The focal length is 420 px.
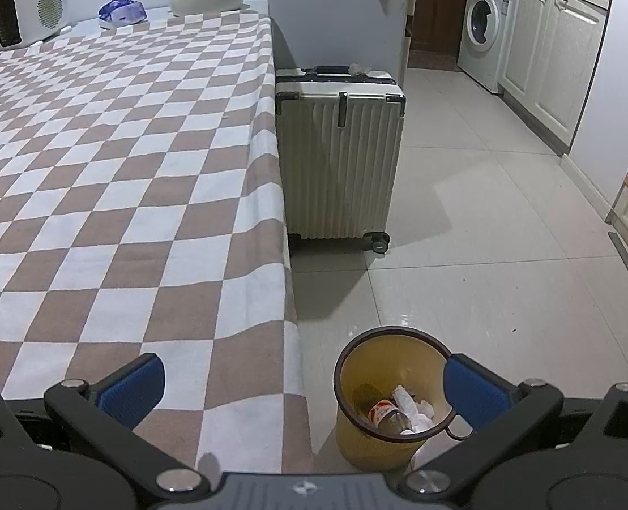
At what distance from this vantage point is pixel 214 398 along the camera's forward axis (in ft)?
0.594

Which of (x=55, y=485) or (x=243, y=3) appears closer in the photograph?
(x=55, y=485)

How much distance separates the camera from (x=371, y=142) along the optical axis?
3.593 feet

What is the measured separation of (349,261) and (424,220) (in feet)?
1.184

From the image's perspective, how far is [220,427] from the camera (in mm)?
171

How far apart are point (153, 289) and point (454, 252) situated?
127.8cm

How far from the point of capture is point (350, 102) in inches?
39.67

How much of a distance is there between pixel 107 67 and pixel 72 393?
62.9cm

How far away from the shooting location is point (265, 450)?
16.2cm

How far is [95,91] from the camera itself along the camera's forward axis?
48.0 centimetres

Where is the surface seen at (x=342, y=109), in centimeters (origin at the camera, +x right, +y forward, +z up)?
(7.2, 102.1, 36.6)

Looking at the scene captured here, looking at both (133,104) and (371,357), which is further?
(371,357)

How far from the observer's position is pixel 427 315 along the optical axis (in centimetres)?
118.1

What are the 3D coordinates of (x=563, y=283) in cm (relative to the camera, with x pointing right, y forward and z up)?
(86.4, 128.3, -9.5)

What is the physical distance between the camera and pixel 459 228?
146.9 cm

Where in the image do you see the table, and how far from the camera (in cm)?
(67, 185), 31.3 cm

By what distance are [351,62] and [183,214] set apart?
1.039 metres

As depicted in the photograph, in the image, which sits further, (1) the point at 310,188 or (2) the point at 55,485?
(1) the point at 310,188
